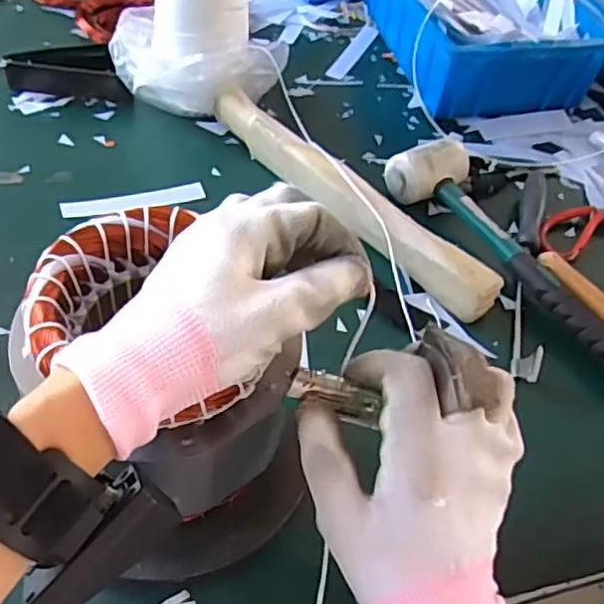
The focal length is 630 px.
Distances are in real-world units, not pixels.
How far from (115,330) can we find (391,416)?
11.7 centimetres

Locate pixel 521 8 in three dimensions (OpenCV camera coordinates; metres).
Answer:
(0.257, -0.342, 0.791)

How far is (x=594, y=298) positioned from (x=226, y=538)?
36.3cm

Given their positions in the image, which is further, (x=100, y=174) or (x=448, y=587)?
(x=100, y=174)

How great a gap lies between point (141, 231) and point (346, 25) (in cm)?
57.7

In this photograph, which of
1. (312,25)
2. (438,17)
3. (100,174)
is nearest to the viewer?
(100,174)

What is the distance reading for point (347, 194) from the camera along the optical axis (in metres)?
0.56

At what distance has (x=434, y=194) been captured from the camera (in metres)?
0.60

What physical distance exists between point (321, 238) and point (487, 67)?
476mm

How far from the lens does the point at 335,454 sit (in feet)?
0.88

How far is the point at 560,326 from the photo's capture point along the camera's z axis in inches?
20.14

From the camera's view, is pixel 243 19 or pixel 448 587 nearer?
pixel 448 587

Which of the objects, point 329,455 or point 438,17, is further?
point 438,17

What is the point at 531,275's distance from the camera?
1.764ft

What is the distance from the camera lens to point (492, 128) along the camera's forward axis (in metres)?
0.73

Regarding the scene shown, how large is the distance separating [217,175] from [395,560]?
43.4 cm

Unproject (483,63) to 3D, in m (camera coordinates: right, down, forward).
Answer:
(0.179, -0.236, 0.663)

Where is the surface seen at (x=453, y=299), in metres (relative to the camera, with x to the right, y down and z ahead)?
(0.121, -0.001, 0.515)

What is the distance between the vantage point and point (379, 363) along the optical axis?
0.27 meters

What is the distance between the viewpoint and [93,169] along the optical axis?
1.943 ft

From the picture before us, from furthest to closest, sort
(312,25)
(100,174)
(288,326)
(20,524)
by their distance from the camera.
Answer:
(312,25), (100,174), (288,326), (20,524)

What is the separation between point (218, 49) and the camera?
0.61 meters

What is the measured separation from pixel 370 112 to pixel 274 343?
518 mm
